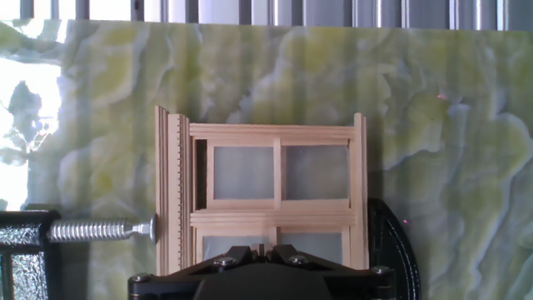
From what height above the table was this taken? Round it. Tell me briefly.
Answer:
It's 0.27 meters up.
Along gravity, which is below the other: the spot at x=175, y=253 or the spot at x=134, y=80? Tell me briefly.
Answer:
It's the spot at x=134, y=80.
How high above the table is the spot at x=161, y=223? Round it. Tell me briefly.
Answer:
Its height is 0.02 meters.
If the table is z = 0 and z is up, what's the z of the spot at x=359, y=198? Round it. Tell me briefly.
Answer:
It's 0.03 meters up.
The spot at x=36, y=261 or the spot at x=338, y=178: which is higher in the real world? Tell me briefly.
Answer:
The spot at x=36, y=261 is higher.
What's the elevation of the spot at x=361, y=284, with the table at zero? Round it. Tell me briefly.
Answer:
It's 0.16 meters up.
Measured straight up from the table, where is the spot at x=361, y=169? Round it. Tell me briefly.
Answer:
It's 0.03 meters up.
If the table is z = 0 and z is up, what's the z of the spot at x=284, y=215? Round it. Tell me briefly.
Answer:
It's 0.02 meters up.
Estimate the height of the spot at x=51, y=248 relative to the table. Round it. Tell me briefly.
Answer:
It's 0.02 meters up.
